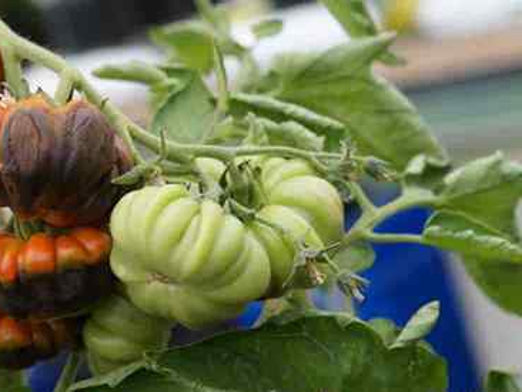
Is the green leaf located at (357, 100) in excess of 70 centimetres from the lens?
Yes
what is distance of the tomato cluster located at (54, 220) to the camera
73.2 centimetres
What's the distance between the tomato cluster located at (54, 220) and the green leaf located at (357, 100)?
25.0 centimetres
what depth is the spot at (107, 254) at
73.4 centimetres
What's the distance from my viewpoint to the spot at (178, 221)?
68.8 centimetres
